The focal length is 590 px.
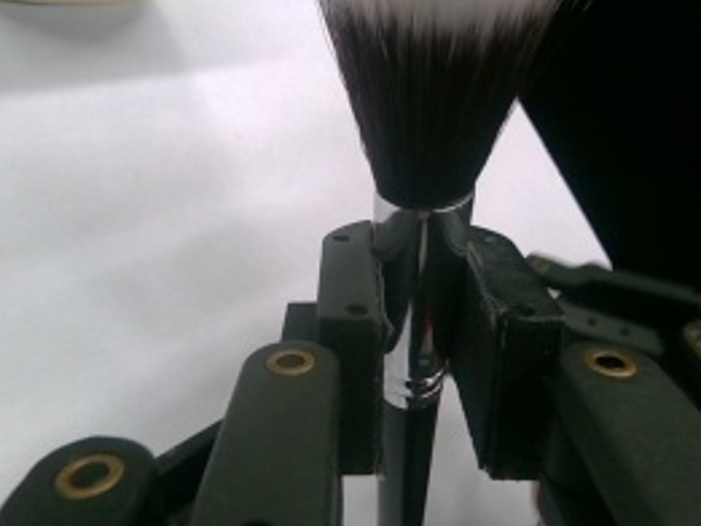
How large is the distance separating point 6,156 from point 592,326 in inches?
7.06

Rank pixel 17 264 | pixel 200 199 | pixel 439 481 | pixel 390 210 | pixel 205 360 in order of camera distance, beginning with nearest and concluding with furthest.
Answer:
pixel 390 210 → pixel 17 264 → pixel 205 360 → pixel 200 199 → pixel 439 481

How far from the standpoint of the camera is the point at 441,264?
0.092m

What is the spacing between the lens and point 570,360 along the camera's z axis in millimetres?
73

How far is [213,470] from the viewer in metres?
0.056

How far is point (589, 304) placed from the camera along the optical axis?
0.192m

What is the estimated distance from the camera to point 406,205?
0.087m

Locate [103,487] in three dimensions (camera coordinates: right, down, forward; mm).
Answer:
(-25, 22, 58)

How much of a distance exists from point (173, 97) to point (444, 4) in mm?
179

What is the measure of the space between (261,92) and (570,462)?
22.6 centimetres

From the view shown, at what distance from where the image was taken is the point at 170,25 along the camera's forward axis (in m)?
0.239

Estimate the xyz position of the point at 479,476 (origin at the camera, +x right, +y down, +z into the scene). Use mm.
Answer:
(61, 101, 273)

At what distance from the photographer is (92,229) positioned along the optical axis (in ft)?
0.605

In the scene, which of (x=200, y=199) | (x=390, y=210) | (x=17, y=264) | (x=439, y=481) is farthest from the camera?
(x=439, y=481)

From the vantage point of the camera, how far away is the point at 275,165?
0.252 m

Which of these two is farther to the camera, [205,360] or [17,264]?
[205,360]

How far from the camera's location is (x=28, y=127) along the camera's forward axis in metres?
0.182

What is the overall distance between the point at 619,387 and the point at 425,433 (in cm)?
5.3

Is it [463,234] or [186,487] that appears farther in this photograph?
[463,234]

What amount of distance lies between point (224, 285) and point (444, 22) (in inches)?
6.18

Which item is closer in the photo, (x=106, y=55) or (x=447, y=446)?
(x=106, y=55)

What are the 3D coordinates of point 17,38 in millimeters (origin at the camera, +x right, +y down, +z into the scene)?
(-108, -73, 190)

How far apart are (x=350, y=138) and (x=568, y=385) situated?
0.239 meters
